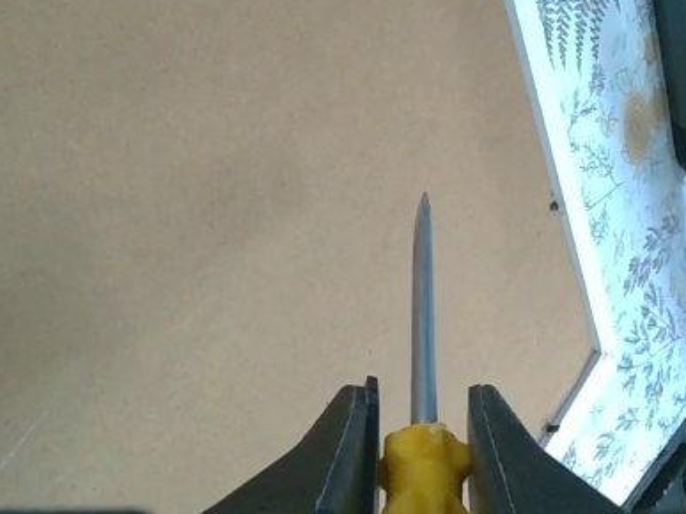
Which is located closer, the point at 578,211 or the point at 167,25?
the point at 167,25

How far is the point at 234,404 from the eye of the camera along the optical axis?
23.1cm

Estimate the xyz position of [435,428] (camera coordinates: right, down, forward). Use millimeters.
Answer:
(14, 26, 116)

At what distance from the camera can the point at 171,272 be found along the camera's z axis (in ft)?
0.701

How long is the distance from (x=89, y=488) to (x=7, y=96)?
0.317 feet

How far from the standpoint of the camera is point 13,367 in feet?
0.600

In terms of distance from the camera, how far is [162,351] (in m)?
0.212

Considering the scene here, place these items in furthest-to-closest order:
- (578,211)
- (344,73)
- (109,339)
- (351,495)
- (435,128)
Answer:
(578,211) > (435,128) > (344,73) > (109,339) > (351,495)

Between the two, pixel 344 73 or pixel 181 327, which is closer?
pixel 181 327

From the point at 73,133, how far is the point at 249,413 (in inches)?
3.72

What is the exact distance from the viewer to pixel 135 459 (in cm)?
20.8

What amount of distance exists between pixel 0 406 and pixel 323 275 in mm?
108

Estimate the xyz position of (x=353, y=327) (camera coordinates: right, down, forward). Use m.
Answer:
(0.004, 0.025, 0.269)

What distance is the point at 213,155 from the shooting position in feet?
0.742

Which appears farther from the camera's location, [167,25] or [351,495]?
[167,25]

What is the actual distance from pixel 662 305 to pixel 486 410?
1.454ft

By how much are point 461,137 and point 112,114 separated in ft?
0.546

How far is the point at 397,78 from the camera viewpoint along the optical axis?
0.291 meters

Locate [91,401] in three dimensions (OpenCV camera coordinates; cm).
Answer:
(-6.2, 3.6, 19.7)

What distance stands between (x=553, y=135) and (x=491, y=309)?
104 mm

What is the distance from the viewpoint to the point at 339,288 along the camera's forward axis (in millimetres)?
263

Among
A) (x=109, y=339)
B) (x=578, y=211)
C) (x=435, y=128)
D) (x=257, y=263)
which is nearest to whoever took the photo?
(x=109, y=339)

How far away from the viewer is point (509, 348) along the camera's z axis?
36.6 centimetres
